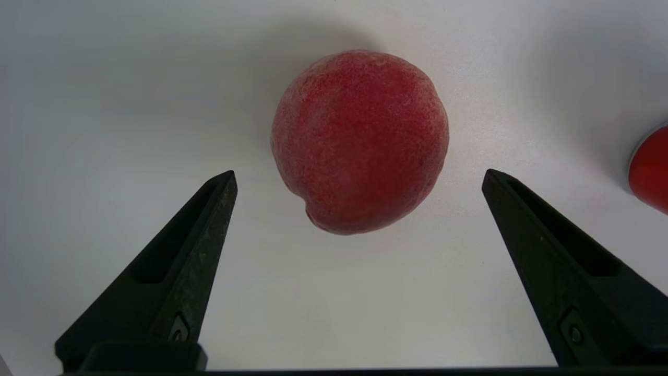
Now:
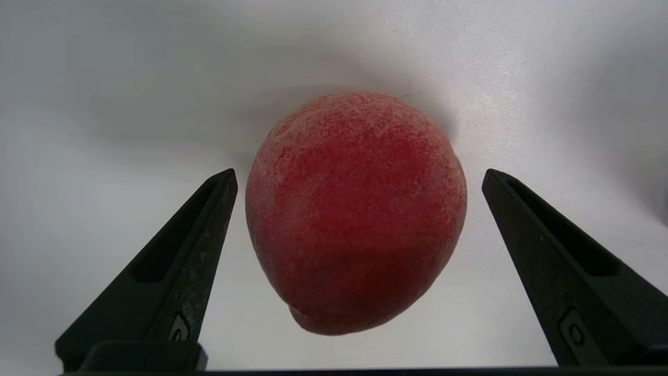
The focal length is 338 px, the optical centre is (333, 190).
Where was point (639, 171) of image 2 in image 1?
[598, 139]
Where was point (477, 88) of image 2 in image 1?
[458, 63]
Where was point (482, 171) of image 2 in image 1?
[466, 137]
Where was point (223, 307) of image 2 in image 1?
[234, 271]
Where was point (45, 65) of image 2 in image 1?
[109, 36]
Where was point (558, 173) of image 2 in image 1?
[530, 140]
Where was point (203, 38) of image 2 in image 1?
[239, 17]
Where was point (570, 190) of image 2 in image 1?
[542, 157]
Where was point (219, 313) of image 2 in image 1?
[230, 278]
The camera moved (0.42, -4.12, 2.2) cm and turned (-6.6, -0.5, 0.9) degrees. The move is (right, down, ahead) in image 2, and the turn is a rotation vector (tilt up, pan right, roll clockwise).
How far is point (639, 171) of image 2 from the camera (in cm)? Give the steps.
In image 1: (598, 139)
Lens distortion: small
With the camera's turn undone = (598, 139) rotated by (6.6, 0.5, -0.9) degrees = (608, 93)
Disparity in y = 93 − 171 = -78 px
Pixels from centre = 93 − 190 = -97 px
Depth = (focal length × move down − pixels from centre × move ahead) ÷ disparity = (338 × (-4.12) − (-97) × 2.2) ÷ (-78) = (-1392.56 − (-213.4)) ÷ (-78) = -1179.16 ÷ (-78) = 15.1 cm
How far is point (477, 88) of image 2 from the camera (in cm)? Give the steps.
In image 1: (458, 63)
Lens distortion: small
With the camera's turn undone = (458, 63) rotated by (6.6, 0.5, -0.9) degrees = (466, 14)
Disparity in y = 14 − 88 = -74 px
Pixels from centre = 14 − 190 = -176 px
Depth = (focal length × move down − pixels from centre × move ahead) ÷ disparity = (338 × (-4.12) − (-176) × 2.2) ÷ (-74) = (-1392.56 − (-387.2)) ÷ (-74) = -1005.36 ÷ (-74) = 13.6 cm
